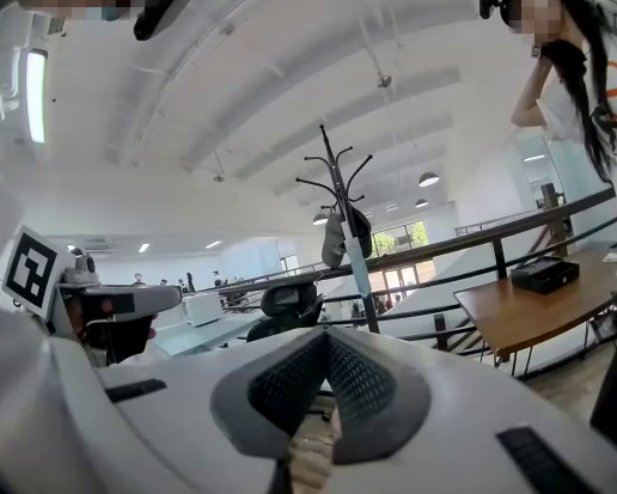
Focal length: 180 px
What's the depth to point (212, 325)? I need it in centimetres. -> 145.2 cm.
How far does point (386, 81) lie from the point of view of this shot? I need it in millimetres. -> Estimated at 1549 mm.
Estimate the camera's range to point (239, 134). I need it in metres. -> 3.052 m from the camera.
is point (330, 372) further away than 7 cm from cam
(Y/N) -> Y
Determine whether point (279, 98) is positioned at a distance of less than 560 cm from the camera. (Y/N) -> Y
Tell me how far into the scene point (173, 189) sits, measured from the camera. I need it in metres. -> The camera is 3.718 m from point (173, 189).
